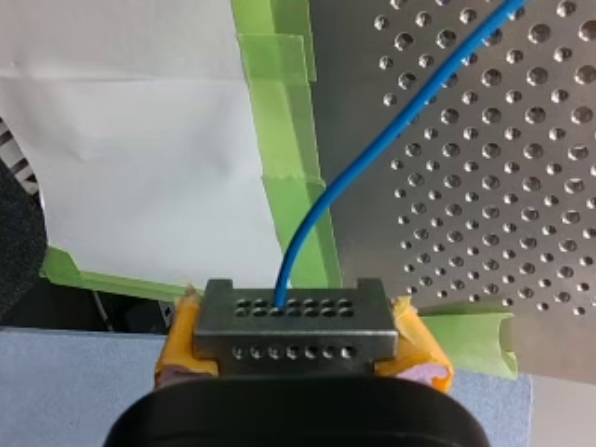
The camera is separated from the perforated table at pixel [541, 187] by 11.8 inches.
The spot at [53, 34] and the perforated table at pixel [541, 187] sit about 12.8 inches from each other.
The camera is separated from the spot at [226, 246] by 16.9 inches.
